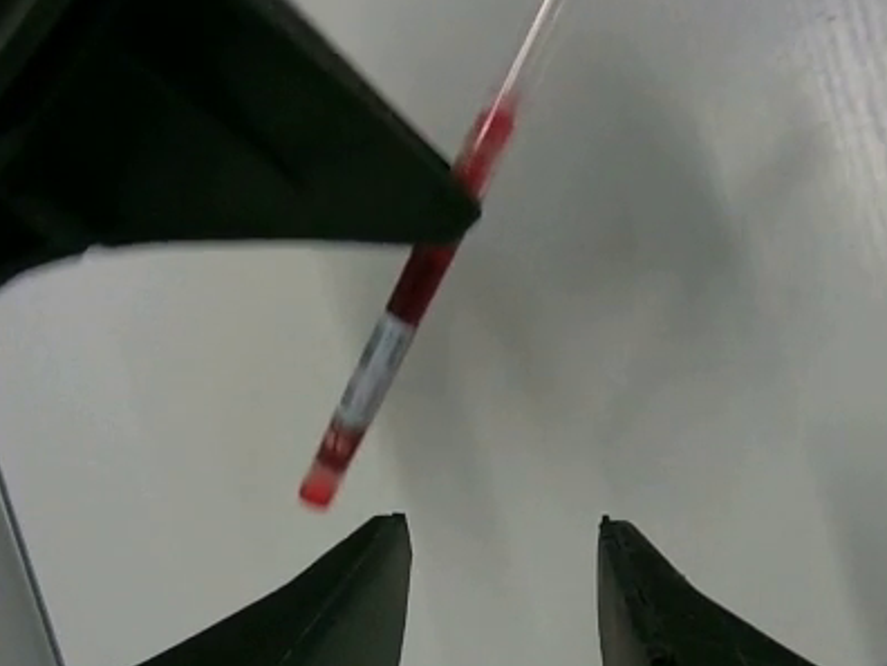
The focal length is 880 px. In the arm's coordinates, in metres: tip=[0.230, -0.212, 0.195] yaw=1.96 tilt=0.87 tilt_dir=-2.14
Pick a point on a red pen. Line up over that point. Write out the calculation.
Red pen: at (484, 149)
Going straight down, the gripper lands at: (819, 397)
Error right in the image ≈ -0.036 m
Error up in the image ≈ 0.071 m
Image right, in the arm's axes = (cos(yaw), sin(yaw)) = (cos(1.96), sin(1.96)) = (-0.379, 0.925)
Image up, in the arm's axes = (-sin(yaw), cos(yaw)) = (-0.925, -0.379)
Move = error right × image right + error up × image up = -0.036 × (-0.379, 0.925) + 0.071 × (-0.925, -0.379) = (-0.052, -0.060) m
Target = tip + move = (0.230, -0.212) + (-0.052, -0.060) = (0.178, -0.272) m
Distance to move = √((-0.052)² + (-0.060)²) = 0.079 m
Lined up already (within 0.02 m)? 0.079 ≥ 0.02, so no
